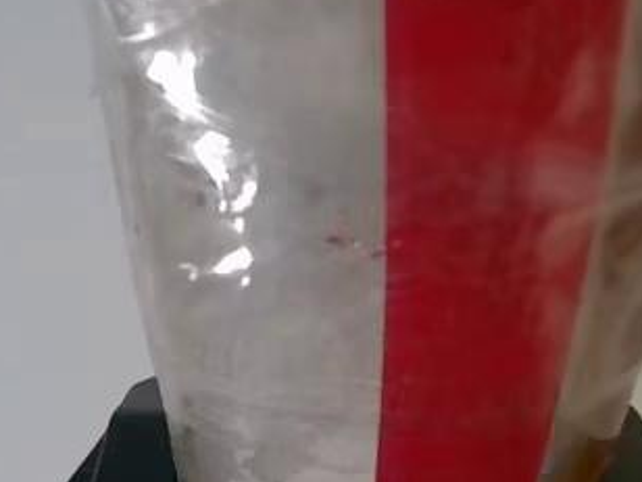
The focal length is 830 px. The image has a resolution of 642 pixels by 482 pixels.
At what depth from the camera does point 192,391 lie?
0.07 metres

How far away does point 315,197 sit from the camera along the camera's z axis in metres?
0.06

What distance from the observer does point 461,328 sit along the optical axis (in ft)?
0.20

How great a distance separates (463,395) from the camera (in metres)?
0.06

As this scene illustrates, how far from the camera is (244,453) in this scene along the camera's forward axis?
0.218ft

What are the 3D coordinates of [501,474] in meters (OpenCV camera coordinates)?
(0.014, 0.018, 0.063)

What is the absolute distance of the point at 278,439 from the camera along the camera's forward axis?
6.5cm

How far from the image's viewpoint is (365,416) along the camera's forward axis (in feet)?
0.20

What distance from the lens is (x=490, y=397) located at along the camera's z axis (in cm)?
6.2

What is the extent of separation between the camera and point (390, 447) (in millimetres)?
63
